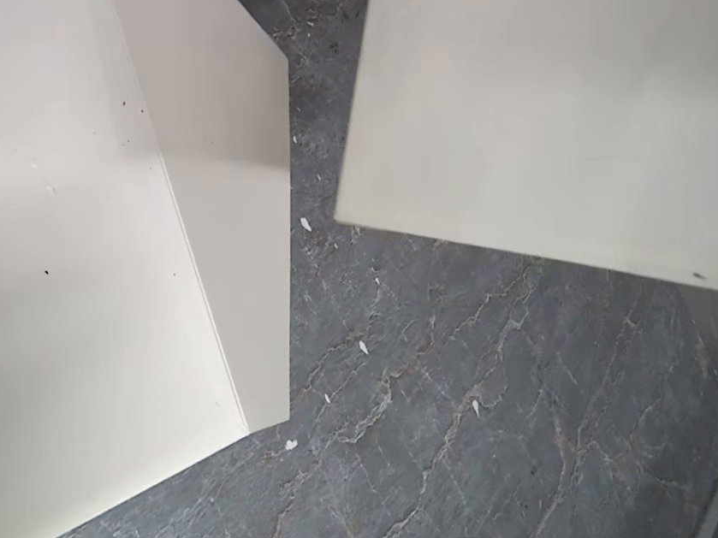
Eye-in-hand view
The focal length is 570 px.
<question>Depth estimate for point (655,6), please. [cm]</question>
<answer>around 13.4 cm</answer>
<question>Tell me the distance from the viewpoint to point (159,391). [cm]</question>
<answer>around 18.4 cm</answer>
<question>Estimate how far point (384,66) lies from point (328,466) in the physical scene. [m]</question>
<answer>around 0.155 m</answer>
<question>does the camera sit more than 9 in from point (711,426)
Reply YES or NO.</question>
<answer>YES</answer>
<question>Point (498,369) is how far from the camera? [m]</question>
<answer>around 0.340 m</answer>
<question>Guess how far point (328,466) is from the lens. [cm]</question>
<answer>around 23.5 cm</answer>
